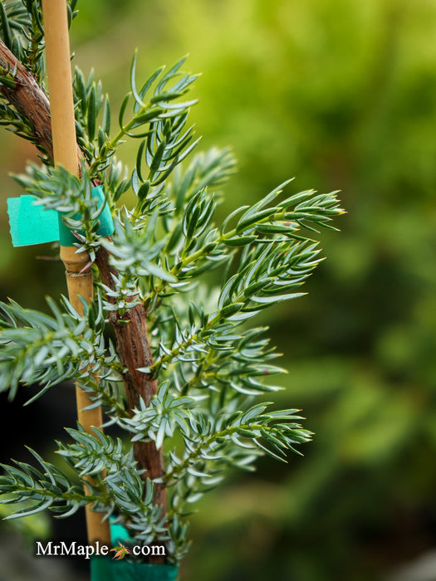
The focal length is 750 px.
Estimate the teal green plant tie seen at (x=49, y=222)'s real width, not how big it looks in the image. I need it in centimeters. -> 1.2 cm.
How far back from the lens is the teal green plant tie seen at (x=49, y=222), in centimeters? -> 20.0 cm.
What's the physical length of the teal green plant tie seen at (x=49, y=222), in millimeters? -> 27 mm.
